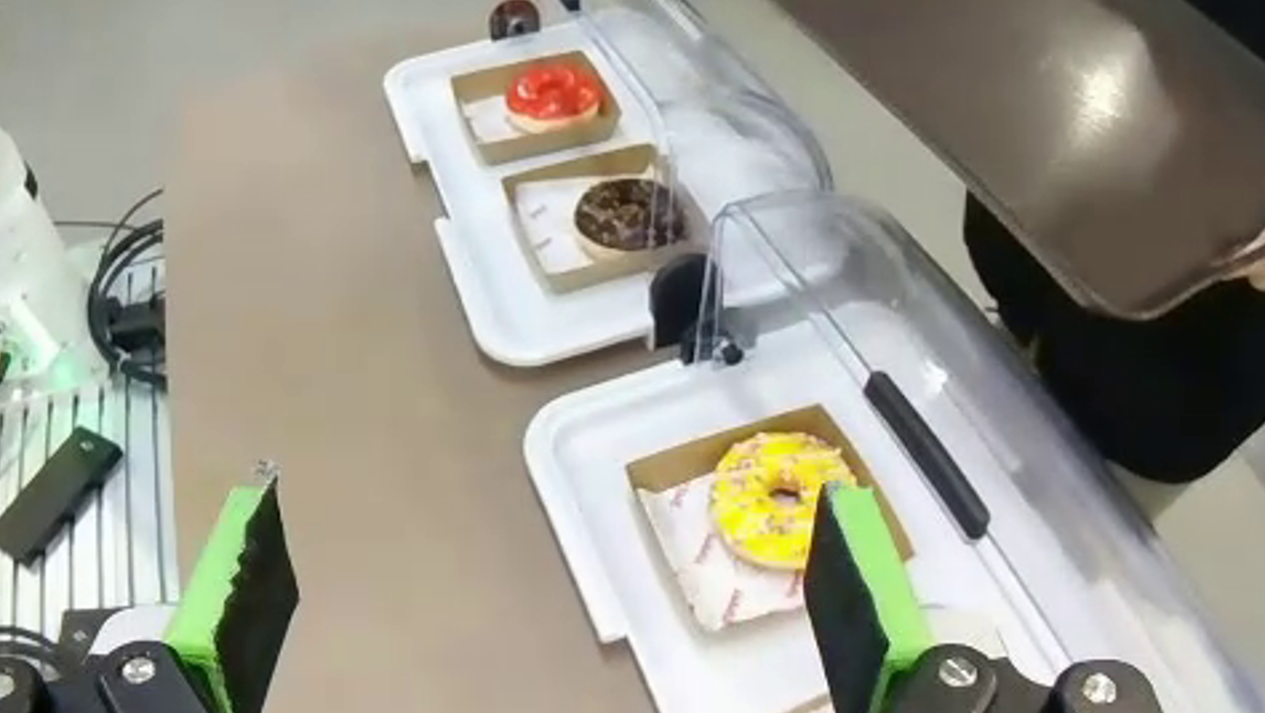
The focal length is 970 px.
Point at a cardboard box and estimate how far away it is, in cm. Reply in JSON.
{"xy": [564, 265], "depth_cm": 77.3}
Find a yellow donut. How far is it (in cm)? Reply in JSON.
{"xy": [767, 527], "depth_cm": 55.8}
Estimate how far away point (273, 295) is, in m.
0.804
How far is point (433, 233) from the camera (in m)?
0.837
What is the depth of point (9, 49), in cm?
323.7
